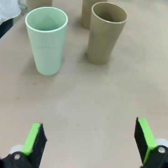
1. Not the length, the width: how wide is the mint cup at <47, 39>?
about 3.0 in
